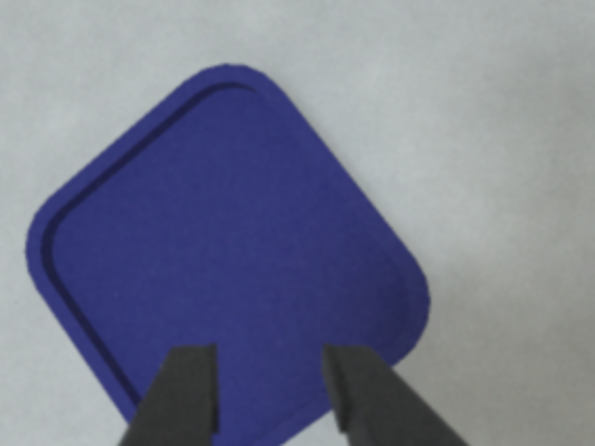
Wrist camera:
The spot at pixel (474, 13) — depth?
(A) 15.1cm
(B) 30.2cm
Answer: (B)
The spot at pixel (40, 51) — depth?
(A) 58.4cm
(B) 32.9cm
(C) 18.5cm
Answer: (B)
The spot at pixel (337, 160) — depth?
(A) 43.7cm
(B) 29.3cm
Answer: (B)
The spot at pixel (463, 383) — depth?
(A) 13.9cm
(B) 29.5cm
Answer: (B)
The tray located at (226, 259) — depth?
(A) 14.6cm
(B) 30.8cm
Answer: (B)
The spot at pixel (444, 383) — depth?
(A) 29.6cm
(B) 20.6cm
Answer: (A)
Find the distance between the spot at pixel (87, 310) and the camera.
(A) 17.8cm
(B) 31.6cm
(C) 99.0cm
(D) 55.9cm
Answer: (B)
